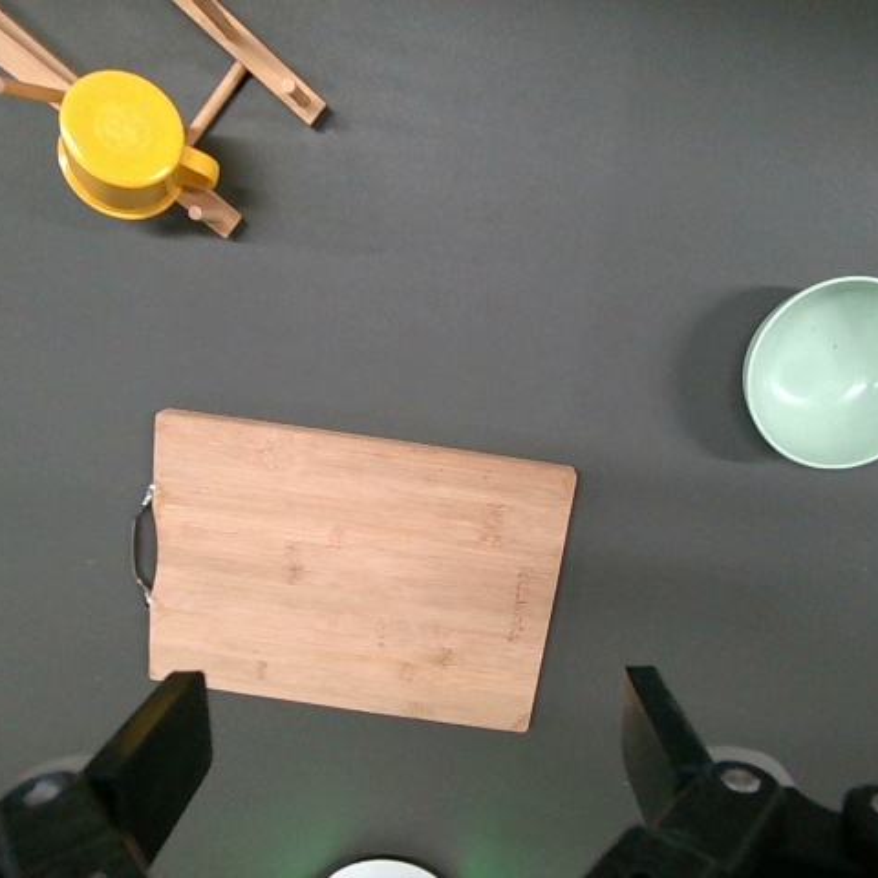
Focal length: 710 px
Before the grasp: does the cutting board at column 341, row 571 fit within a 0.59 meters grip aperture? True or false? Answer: true
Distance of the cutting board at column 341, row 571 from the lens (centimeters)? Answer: 57.2 centimeters
